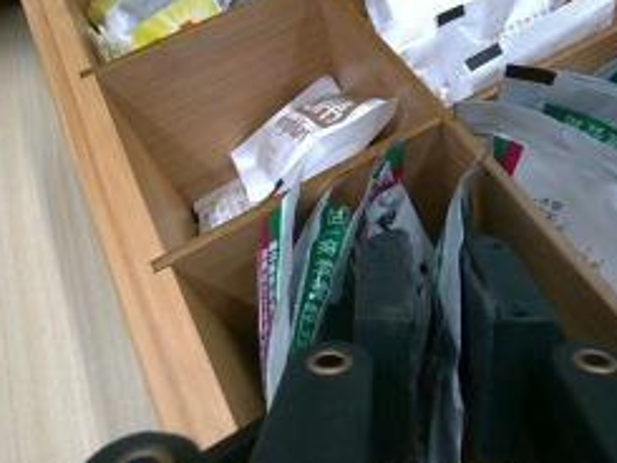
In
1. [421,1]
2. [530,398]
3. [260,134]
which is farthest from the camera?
[260,134]

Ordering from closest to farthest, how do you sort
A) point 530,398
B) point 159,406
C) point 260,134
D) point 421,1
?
point 530,398 < point 159,406 < point 421,1 < point 260,134

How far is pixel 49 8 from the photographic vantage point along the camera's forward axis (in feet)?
0.586

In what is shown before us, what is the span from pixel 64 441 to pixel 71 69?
114 millimetres

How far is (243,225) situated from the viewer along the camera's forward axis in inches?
4.63

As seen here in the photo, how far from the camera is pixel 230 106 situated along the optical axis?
18.3 cm

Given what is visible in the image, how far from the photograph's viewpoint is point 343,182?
119 mm

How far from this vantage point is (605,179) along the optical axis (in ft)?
0.358

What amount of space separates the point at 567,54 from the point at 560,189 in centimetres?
3.3

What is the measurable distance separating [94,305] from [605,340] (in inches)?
6.81

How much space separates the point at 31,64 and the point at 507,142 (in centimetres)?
26.0

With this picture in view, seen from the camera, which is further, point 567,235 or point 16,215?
point 16,215

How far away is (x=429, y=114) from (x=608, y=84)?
0.128ft

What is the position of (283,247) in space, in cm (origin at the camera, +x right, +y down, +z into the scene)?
(-0.4, 0.3, 10.1)

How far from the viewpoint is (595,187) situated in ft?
0.367

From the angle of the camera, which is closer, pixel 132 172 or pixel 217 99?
pixel 132 172

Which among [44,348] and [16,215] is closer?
[44,348]

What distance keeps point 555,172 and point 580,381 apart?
0.233 ft

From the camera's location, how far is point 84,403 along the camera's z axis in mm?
188

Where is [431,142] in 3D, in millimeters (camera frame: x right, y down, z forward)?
(29, -21, 123)

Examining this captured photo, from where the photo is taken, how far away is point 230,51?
0.169 m

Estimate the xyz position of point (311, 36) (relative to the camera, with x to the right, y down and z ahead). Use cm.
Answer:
(0.1, -6.2, 17.6)

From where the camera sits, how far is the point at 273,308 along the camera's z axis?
91 mm
